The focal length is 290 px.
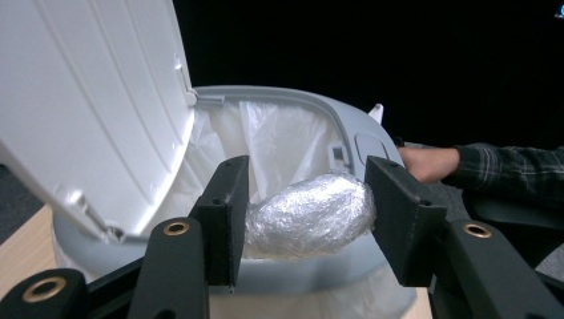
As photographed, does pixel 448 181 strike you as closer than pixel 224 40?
Yes

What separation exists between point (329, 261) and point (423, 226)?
74 millimetres

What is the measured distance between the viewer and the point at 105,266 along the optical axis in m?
0.137

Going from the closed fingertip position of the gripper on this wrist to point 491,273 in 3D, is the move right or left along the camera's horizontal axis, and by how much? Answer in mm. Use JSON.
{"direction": "right", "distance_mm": 29}

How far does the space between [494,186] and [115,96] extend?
50.7 centimetres

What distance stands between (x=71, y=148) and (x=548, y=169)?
56.6cm

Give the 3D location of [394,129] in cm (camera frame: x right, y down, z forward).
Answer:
(54.8, -14.8, 140.7)

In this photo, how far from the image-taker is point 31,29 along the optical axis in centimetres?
11.0

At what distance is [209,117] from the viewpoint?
26.4cm

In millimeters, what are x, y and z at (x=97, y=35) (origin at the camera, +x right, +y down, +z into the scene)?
(-94, -63, 145)

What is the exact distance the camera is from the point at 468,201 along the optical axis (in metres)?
0.458

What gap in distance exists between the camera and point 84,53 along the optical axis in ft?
0.449

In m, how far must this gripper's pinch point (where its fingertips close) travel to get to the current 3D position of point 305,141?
0.146

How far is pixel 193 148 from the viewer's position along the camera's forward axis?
0.262 metres

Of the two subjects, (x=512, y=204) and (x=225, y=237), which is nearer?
(x=225, y=237)

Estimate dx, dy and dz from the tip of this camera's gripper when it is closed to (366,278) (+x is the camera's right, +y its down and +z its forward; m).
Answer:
(0.031, 0.050, 0.025)

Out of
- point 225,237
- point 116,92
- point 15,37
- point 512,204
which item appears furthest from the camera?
point 512,204

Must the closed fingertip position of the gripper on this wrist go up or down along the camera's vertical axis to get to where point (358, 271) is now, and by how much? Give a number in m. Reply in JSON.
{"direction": "down", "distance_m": 0.046}

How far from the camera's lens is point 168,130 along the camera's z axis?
220 millimetres

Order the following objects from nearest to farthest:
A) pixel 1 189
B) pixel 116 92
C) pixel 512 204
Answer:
pixel 116 92, pixel 512 204, pixel 1 189

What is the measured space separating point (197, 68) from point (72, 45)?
1.371 meters

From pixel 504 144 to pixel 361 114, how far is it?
147.7 cm

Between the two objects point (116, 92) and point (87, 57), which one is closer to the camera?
point (87, 57)

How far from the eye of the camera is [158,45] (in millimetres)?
206

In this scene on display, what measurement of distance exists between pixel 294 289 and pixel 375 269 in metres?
0.042

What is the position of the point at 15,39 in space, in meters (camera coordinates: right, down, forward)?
(-0.097, -0.044, 0.105)

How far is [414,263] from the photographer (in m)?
0.073
